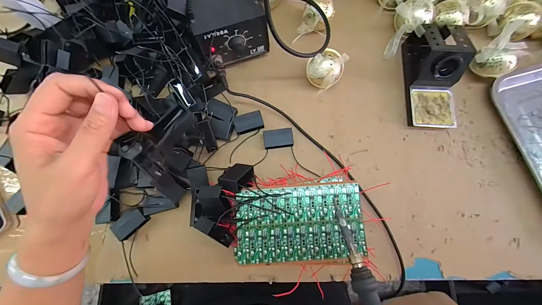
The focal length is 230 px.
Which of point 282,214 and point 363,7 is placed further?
point 363,7

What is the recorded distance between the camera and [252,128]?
0.39 metres

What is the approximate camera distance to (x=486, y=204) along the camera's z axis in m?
0.36

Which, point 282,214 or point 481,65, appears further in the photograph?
point 481,65

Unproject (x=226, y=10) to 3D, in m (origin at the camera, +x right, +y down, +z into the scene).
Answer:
(-0.065, -0.208, 0.343)

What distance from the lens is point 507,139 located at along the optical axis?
0.38 meters

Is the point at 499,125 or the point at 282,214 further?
the point at 499,125

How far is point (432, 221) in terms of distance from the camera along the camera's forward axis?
363 mm

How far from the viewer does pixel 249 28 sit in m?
0.36

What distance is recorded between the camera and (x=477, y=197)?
36.7 cm

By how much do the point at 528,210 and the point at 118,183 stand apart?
619 millimetres

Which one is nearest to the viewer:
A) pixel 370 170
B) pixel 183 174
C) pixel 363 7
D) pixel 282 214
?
pixel 282 214

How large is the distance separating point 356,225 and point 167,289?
2.574 feet

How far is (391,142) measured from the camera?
0.39 metres

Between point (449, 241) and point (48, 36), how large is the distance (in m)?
0.74

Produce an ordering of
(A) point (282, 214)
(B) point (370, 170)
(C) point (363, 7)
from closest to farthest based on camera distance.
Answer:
(A) point (282, 214) < (B) point (370, 170) < (C) point (363, 7)

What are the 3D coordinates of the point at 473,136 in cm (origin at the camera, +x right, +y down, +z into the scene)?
(34.1, -2.8, 39.2)

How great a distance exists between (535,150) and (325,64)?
376mm

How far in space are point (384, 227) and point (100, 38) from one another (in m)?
0.54

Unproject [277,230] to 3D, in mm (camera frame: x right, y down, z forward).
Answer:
(8, 99, 293)

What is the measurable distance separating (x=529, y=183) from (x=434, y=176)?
0.14 m

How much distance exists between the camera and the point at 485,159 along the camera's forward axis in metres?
0.38

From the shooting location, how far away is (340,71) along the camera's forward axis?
38.8 cm
